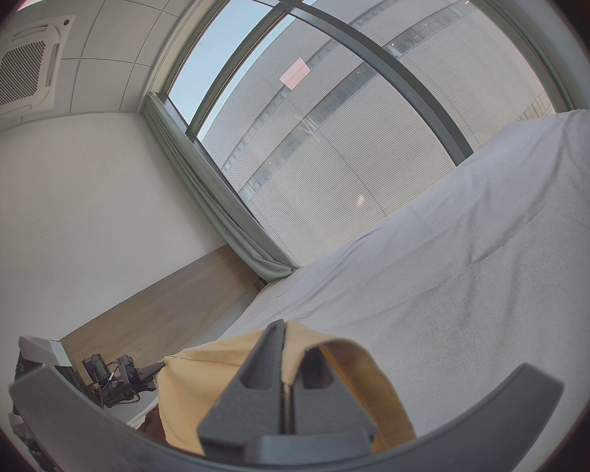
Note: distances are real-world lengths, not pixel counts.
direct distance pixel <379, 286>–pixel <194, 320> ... 99.5 centimeters
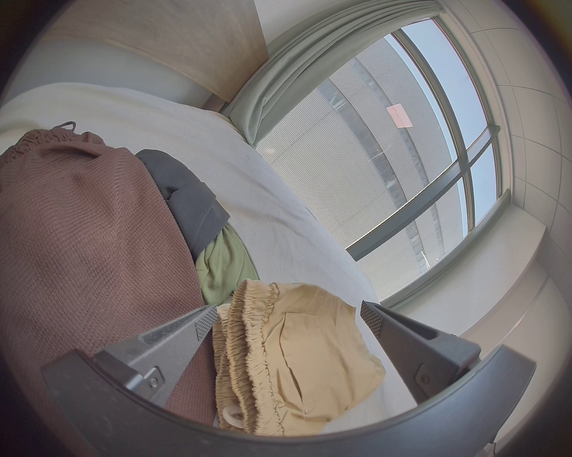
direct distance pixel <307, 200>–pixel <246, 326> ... 116.2 centimeters
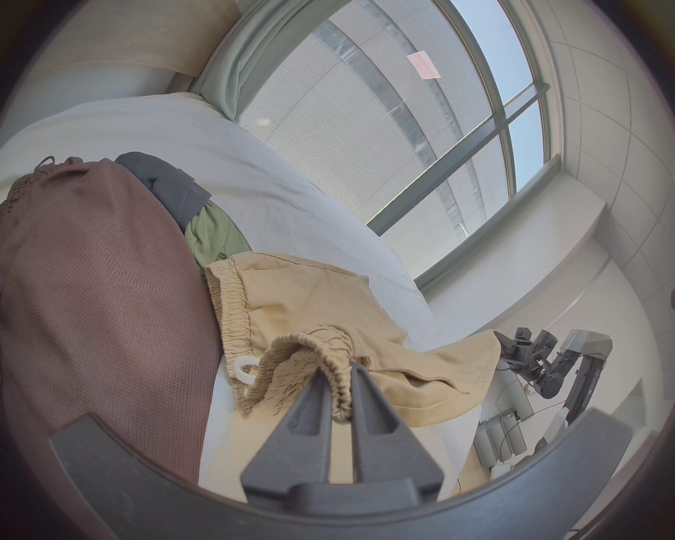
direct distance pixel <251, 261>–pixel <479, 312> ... 221.0 centimeters
